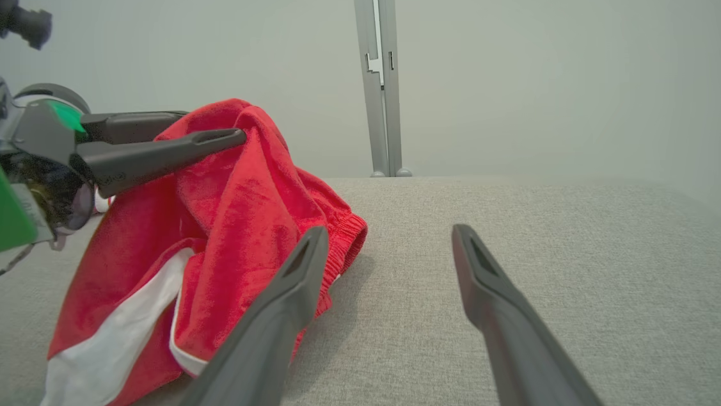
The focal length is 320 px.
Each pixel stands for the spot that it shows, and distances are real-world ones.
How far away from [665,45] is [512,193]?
0.461m

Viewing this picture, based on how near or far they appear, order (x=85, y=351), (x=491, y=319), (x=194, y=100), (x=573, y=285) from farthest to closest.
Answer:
(x=194, y=100) → (x=573, y=285) → (x=85, y=351) → (x=491, y=319)

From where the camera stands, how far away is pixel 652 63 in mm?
521

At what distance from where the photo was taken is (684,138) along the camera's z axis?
582 mm

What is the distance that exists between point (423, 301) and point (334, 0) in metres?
0.554

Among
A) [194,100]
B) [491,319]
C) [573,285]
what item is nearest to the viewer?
[491,319]

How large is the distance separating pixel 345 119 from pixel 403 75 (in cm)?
14.9

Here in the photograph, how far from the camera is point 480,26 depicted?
553mm

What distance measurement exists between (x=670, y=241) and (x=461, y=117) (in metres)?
0.438

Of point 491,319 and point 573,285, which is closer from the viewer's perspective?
point 491,319

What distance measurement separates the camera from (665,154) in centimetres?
60.6

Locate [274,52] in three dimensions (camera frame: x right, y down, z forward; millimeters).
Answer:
(-167, -292, 623)

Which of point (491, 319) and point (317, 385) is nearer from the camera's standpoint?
point (491, 319)

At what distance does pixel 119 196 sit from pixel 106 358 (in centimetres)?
8.7

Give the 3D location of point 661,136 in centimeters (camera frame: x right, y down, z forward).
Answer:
(61.2, -13.5, 58.9)

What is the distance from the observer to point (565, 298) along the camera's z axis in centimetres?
22.3

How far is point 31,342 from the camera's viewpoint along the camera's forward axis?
0.241 metres

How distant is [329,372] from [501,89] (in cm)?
59.7

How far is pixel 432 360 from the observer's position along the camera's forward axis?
0.195 metres

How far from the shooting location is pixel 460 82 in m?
0.606

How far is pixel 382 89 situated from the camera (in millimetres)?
641

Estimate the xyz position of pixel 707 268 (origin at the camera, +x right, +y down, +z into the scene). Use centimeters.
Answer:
(28.9, 5.4, 23.3)

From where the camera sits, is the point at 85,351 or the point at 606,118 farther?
the point at 606,118
